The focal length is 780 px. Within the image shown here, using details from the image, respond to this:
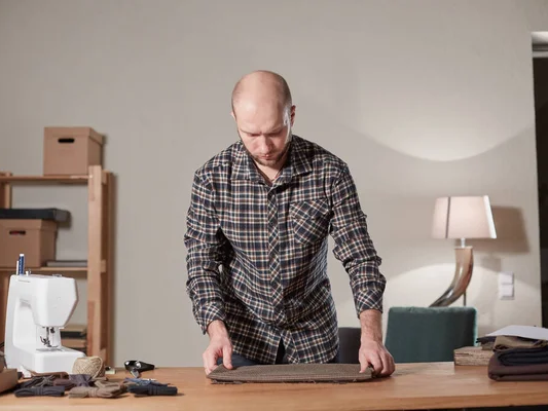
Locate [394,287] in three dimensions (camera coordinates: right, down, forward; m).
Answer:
(0.69, 0.47, 4.44)

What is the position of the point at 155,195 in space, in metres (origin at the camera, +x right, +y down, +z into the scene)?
(-0.68, -0.06, 4.47)

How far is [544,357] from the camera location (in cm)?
186

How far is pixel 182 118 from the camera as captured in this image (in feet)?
14.7

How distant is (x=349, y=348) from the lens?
11.2 ft

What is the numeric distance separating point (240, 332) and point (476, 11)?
10.0ft

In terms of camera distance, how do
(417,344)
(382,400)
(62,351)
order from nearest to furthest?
(382,400) → (62,351) → (417,344)

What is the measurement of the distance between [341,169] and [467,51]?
2.67 m

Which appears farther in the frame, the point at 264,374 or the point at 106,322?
the point at 106,322

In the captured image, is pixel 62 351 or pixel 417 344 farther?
pixel 417 344

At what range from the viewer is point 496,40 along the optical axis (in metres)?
4.51

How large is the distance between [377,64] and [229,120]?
92 centimetres

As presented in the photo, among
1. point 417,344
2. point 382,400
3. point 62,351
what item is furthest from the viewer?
point 417,344

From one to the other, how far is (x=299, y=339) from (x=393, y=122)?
8.44 feet

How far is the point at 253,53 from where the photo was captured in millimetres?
4499

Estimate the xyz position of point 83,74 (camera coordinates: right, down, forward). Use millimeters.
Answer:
(-1108, -763, 4514)

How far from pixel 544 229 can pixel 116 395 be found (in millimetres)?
3534

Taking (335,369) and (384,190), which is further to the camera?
(384,190)

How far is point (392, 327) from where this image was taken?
3958 mm

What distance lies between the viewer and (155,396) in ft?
5.65

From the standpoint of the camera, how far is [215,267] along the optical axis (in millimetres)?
2101

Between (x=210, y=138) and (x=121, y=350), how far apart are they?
1.32m

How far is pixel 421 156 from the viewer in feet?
14.7
